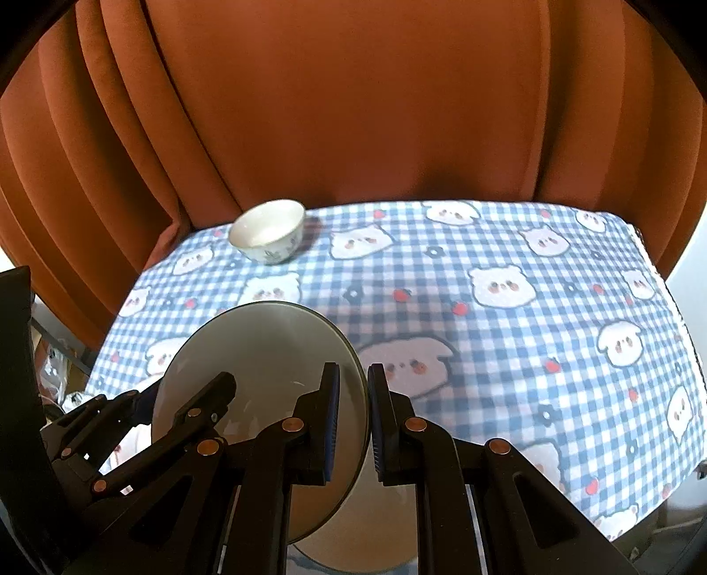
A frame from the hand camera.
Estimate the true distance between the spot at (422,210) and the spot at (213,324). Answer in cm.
42.7
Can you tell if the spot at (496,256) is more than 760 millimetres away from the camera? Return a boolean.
false
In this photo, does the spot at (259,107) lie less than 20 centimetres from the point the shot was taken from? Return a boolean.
false
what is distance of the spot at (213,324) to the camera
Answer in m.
0.138
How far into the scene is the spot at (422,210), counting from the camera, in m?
0.465
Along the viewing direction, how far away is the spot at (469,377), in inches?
10.7
